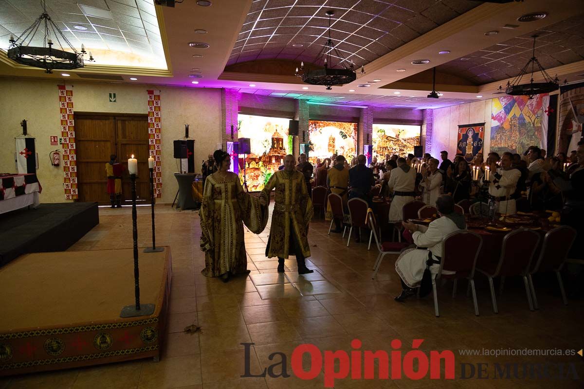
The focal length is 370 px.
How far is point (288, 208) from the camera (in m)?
4.90
